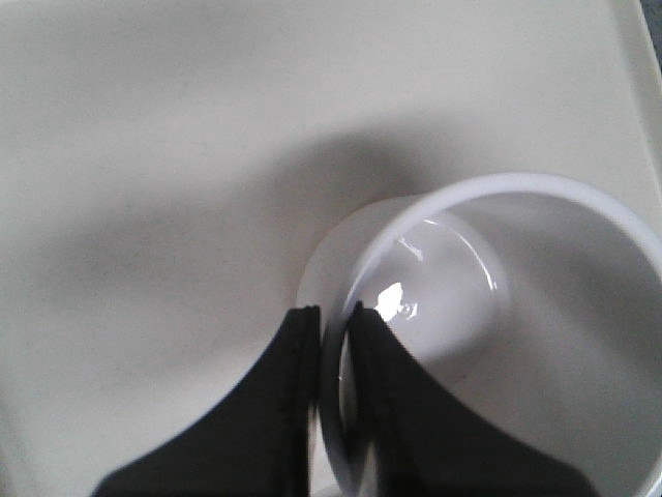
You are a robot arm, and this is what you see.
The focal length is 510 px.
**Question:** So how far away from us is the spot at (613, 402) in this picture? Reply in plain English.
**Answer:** The depth is 0.142 m.

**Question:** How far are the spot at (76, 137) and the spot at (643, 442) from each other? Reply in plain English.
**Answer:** Approximately 0.192 m.

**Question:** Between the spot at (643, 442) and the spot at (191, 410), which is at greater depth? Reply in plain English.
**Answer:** The spot at (191, 410) is further.

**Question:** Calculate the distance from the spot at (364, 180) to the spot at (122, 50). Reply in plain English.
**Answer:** Straight line: 0.099 m.

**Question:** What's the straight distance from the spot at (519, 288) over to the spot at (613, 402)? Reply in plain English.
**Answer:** Around 0.049 m.

